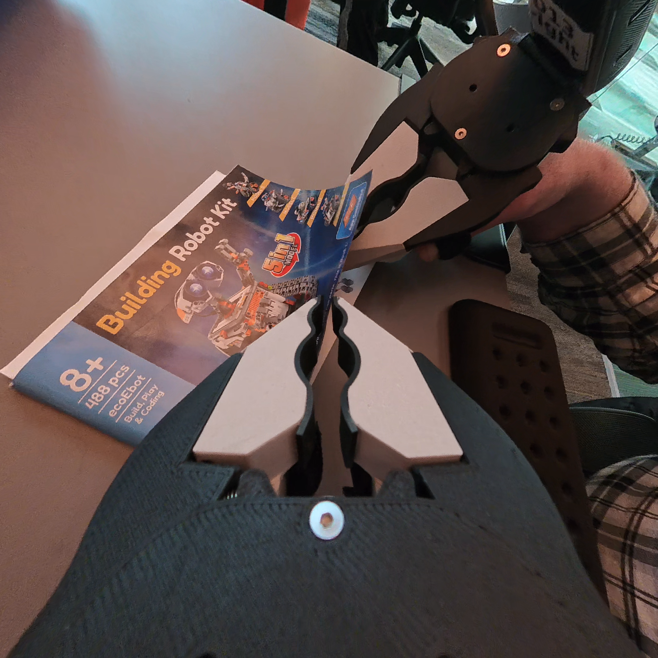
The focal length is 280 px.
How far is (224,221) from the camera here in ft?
0.63

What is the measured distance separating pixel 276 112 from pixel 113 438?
0.27 m

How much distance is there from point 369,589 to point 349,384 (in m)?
0.05

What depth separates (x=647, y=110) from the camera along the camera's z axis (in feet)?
9.27

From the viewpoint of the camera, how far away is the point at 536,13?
119 mm

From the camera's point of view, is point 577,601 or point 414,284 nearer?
point 577,601

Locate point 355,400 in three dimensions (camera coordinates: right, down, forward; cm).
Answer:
(0.7, 2.0, 7.7)

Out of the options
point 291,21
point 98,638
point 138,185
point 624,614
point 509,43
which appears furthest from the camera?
point 291,21

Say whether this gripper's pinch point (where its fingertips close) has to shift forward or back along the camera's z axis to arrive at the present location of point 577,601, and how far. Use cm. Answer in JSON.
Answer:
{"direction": "back", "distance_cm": 10.8}

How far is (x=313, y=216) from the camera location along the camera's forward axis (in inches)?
7.72

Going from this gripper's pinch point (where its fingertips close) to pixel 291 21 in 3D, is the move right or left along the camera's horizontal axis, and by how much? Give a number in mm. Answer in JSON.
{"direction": "left", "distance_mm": 188}

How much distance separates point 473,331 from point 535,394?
6.4cm

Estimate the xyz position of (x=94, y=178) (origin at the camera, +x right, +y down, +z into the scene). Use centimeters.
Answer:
(-14.7, -9.4, 17.3)

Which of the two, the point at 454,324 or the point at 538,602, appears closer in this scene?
the point at 538,602

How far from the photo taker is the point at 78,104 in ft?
0.61

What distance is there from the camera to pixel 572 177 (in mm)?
179

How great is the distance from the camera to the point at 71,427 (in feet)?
0.43

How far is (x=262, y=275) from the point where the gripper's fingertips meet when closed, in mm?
59

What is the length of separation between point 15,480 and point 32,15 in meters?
0.31

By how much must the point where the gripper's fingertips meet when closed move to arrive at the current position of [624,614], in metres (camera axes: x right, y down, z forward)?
(0.233, 0.240, 0.066)

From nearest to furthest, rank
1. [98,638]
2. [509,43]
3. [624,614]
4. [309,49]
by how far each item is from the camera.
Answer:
1. [98,638]
2. [509,43]
3. [624,614]
4. [309,49]

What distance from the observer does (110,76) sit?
200 millimetres

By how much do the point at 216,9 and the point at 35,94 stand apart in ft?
0.62

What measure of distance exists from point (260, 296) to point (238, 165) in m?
0.11

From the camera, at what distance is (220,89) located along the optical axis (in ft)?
0.75

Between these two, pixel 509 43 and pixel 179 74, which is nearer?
pixel 509 43

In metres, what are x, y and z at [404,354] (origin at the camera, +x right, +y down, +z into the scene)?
(0.026, 0.009, 0.094)
